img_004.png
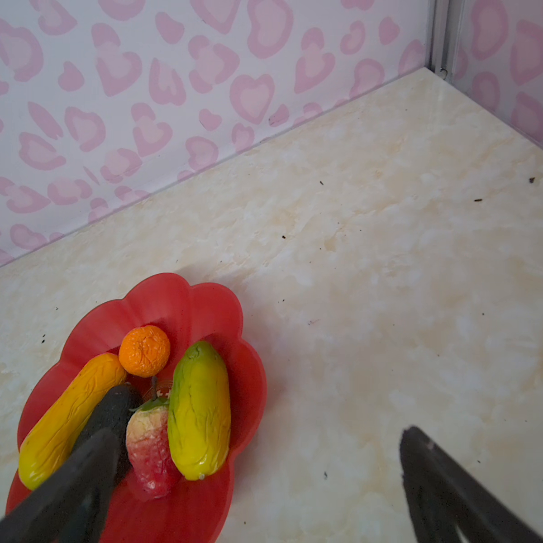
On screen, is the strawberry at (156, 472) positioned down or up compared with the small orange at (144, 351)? down
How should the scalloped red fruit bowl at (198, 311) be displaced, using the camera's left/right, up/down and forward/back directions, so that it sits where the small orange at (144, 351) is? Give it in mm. 53 left, 36 down, 16 back
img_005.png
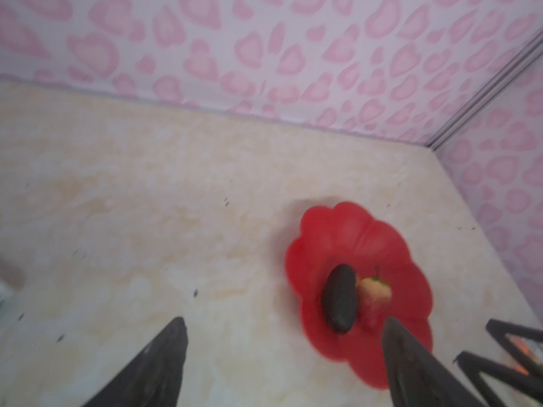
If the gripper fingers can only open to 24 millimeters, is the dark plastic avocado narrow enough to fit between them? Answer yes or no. no
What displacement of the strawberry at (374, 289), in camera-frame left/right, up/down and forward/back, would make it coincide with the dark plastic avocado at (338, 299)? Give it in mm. 59 left, 3 down, 23 back
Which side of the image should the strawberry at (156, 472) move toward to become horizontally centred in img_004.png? right
